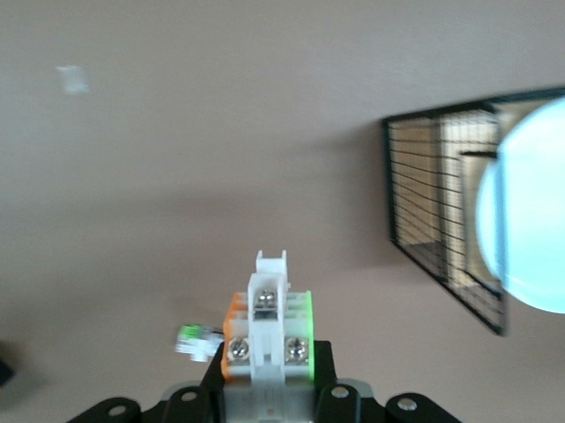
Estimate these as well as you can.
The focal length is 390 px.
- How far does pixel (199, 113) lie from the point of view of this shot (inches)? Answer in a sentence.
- Seen from the camera, pixel (199, 113) lies at a depth of 18.0 inches.
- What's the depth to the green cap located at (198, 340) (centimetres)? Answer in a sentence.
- The green cap located at (198, 340) has a depth from the camera of 47.4 centimetres.
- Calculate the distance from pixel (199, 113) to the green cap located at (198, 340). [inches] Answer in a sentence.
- From pixel (199, 113) to the green cap located at (198, 340) it is 10.7 inches.
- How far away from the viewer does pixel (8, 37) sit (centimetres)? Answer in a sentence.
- Pixel (8, 37) is at a depth of 43.7 centimetres.
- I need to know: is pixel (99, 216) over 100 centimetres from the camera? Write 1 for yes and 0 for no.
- 0
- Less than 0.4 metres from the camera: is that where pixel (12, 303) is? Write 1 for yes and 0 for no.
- 0
